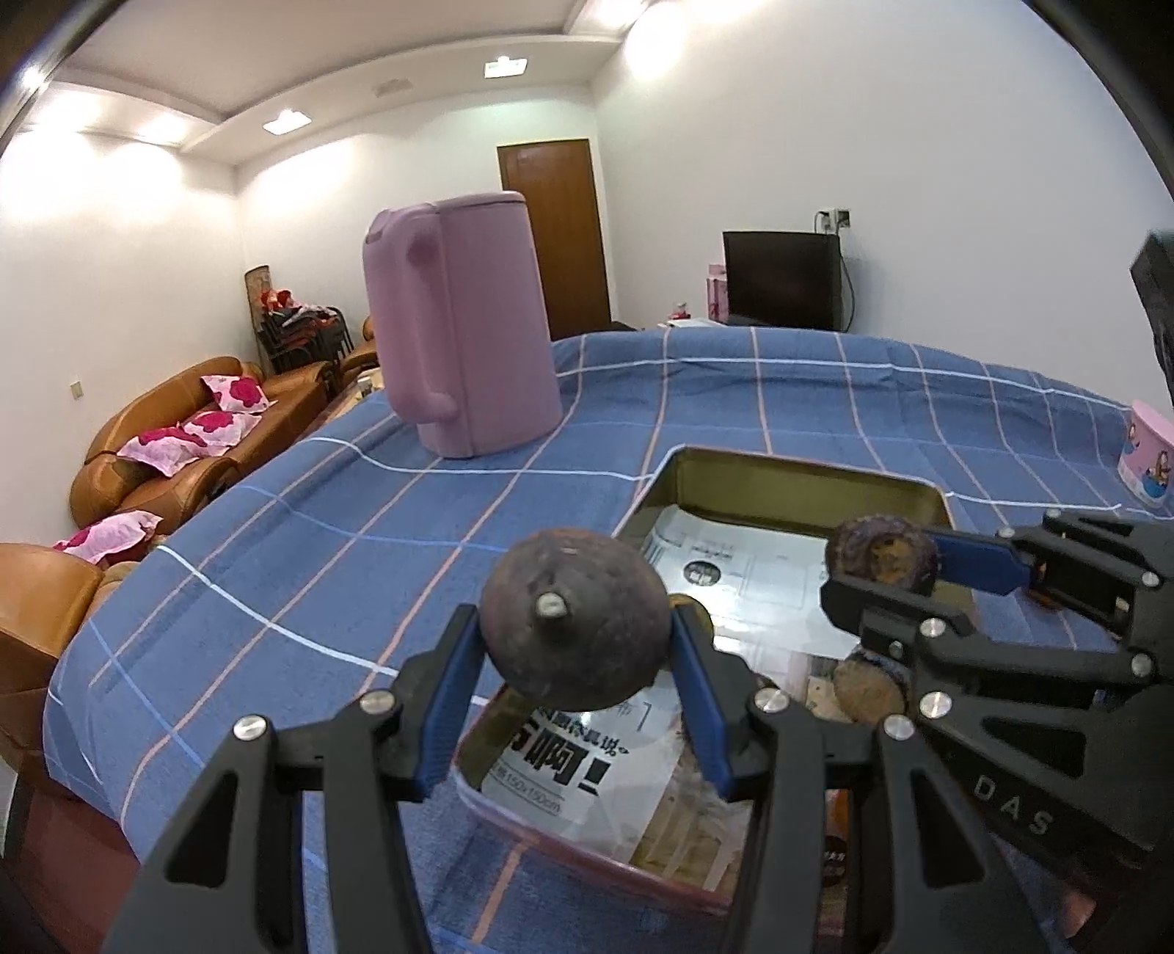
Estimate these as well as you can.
Question: how wide is the dark round fruit, more than 10 cm?
Answer: No

Question: Find the depth of the dark round fruit.
Answer: I'd say 9.3 cm.

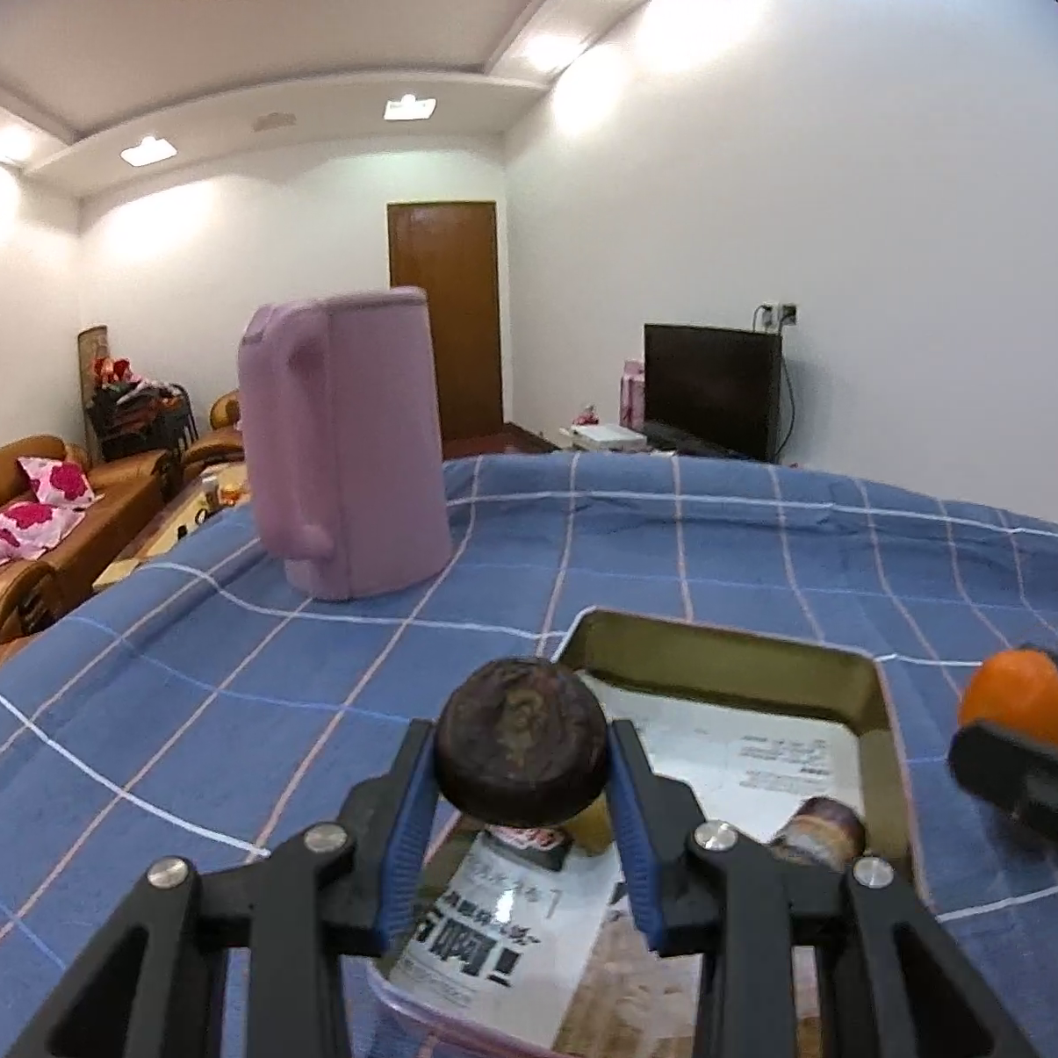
Question: Find the depth of the gold-walled tin tray.
Answer: I'd say 20.0 cm.

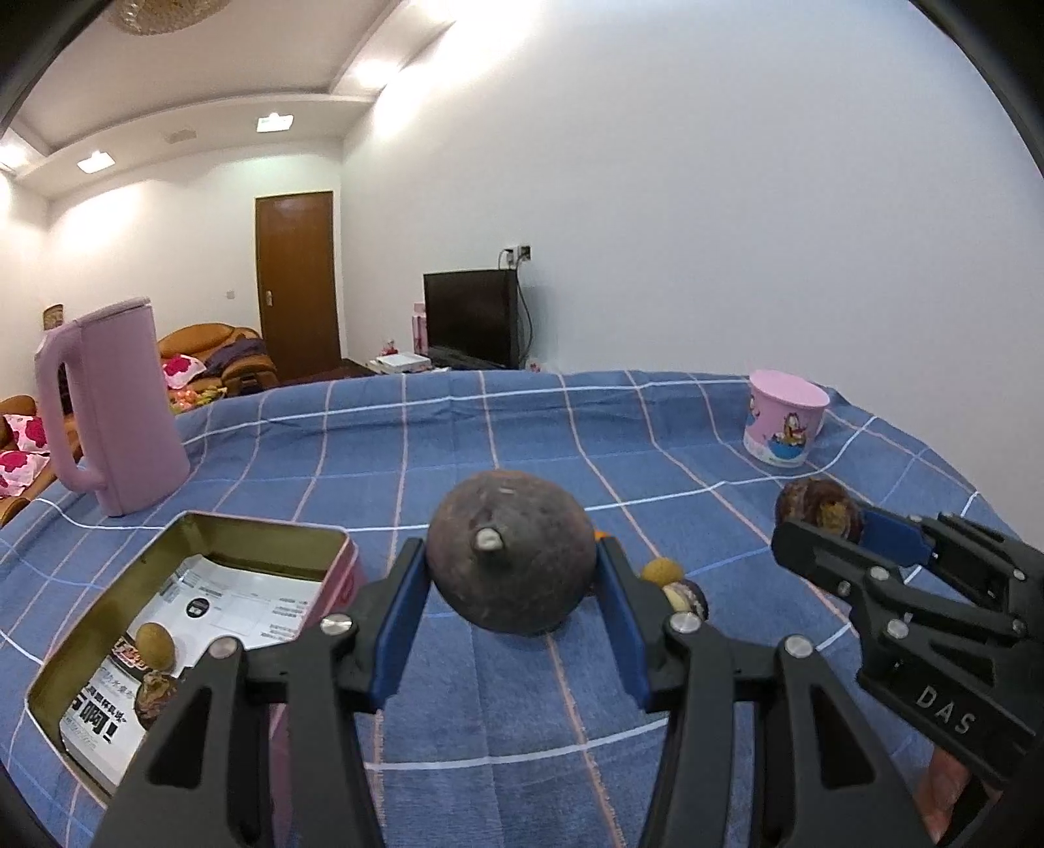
Question: Find the depth of the round dark mangosteen.
Answer: I'd say 9.3 cm.

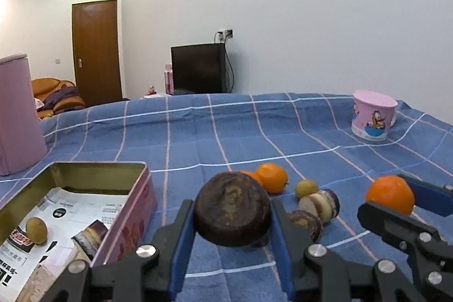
Question: Find the depth of the small green fruit located at (307, 187).
Answer: I'd say 24.6 cm.

